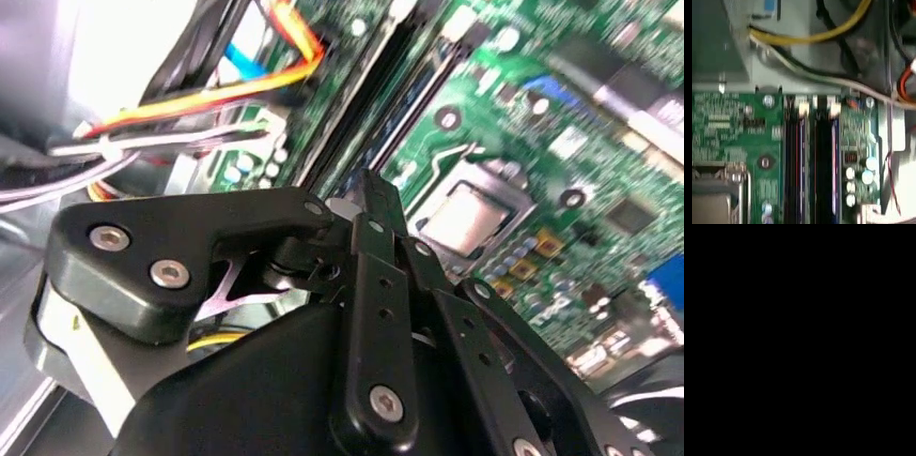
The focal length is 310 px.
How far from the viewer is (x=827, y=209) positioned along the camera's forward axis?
199mm

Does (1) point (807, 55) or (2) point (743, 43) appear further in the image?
(1) point (807, 55)

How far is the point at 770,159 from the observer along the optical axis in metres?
0.211

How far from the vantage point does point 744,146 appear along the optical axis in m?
0.211

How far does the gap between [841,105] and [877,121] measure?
29 millimetres

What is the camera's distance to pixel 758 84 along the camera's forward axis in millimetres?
228

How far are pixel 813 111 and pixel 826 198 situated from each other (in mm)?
60

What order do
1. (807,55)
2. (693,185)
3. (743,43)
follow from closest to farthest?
(743,43)
(693,185)
(807,55)

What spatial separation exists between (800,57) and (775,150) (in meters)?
0.073

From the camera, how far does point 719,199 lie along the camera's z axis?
0.198 metres

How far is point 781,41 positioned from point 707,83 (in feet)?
0.206

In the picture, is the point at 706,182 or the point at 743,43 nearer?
the point at 743,43

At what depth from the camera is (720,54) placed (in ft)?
0.540

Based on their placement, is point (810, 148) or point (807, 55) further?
point (807, 55)

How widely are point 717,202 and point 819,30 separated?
14.8 centimetres

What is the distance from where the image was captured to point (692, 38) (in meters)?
0.142

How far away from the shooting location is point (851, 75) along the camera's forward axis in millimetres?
223

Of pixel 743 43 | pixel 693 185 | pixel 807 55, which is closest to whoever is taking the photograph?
pixel 743 43

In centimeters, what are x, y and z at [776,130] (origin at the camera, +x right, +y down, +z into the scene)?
(-1.9, 1.3, 21.5)

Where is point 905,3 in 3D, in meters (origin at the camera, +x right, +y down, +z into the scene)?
(0.065, -0.070, 0.203)

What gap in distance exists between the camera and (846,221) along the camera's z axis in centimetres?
20.4

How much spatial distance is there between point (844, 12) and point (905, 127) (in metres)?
0.102

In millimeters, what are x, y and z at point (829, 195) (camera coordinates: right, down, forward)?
(17, 56, 200)
